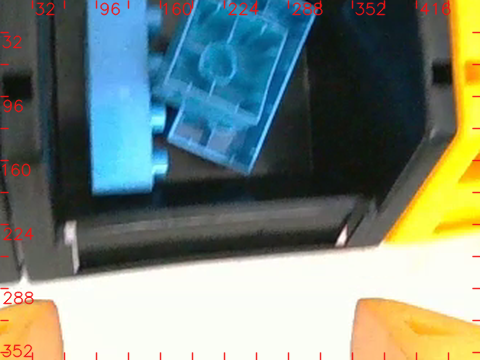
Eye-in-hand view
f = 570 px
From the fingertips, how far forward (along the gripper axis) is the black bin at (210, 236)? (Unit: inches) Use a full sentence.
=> Looking down the gripper's axis, the fingertips are behind the black bin at (210, 236) by 3.1 inches.
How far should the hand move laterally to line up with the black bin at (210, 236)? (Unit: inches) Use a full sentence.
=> For the fingers to line up with the black bin at (210, 236), the hand should shift 0.1 inches right.
